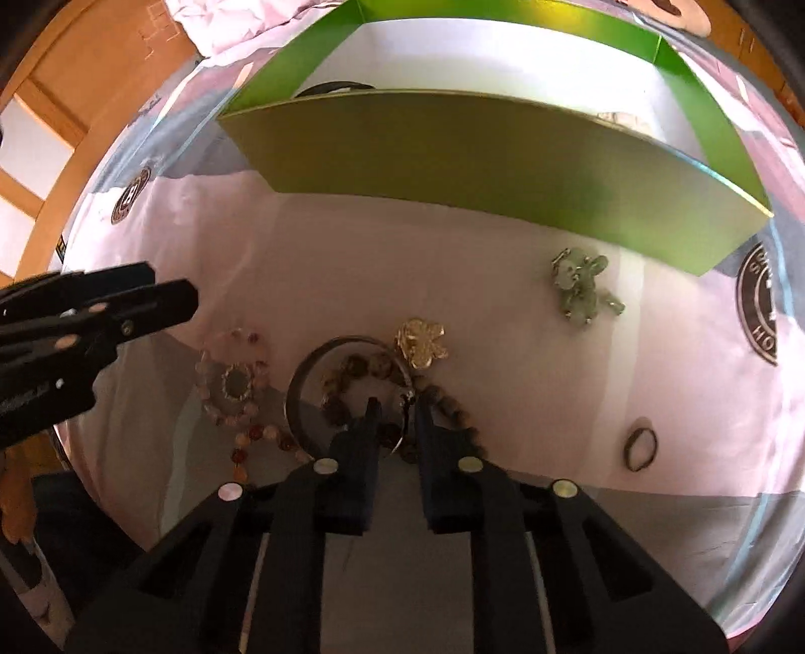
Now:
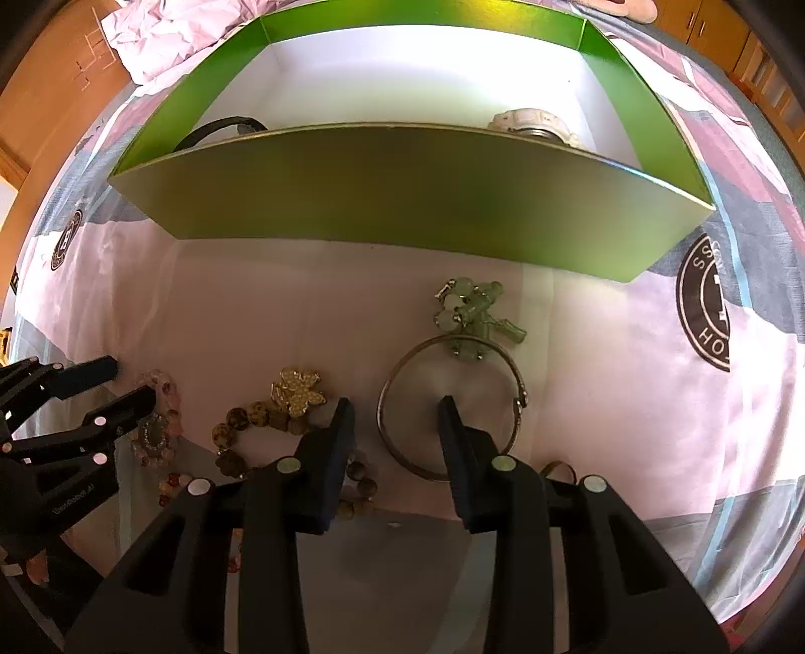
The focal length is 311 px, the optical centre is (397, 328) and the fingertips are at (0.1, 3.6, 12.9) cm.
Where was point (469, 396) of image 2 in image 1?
[574, 358]
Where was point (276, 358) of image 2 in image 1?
[392, 311]
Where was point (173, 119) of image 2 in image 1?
[279, 77]
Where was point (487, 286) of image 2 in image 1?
[595, 258]
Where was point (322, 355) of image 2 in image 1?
[444, 310]
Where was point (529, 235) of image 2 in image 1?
[624, 221]
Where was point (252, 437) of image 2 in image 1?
[365, 389]
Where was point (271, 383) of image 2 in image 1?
[397, 331]
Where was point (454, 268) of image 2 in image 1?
[563, 241]
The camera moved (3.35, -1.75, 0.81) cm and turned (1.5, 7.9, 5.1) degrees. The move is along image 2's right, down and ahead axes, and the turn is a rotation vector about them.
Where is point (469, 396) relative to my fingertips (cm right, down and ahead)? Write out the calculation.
In image 1: (574, 358)
Lens distortion: too large to triangulate
Estimated depth ≈ 12.2 cm
Right of the camera ≈ 2.9 cm
Down from the camera ≈ 2.8 cm
Offset = (right, down, depth) − fingertips = (2.9, 2.8, 12.2) − (0.1, 3.6, 12.9) = (2.8, -0.8, -0.7) cm
Would closing now pinch that exact spot? maybe
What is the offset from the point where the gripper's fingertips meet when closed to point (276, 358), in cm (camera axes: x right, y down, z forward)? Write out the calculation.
In image 1: (392, 311)
Lens distortion: too large to triangulate
Estimated depth ≈ 13.4 cm
Right of the camera ≈ -5.5 cm
Down from the camera ≈ 1.4 cm
Offset = (right, down, depth) − fingertips = (-5.5, 1.4, 13.4) − (0.1, 3.6, 12.9) = (-5.6, -2.2, 0.5) cm
Would closing now pinch that exact spot? no
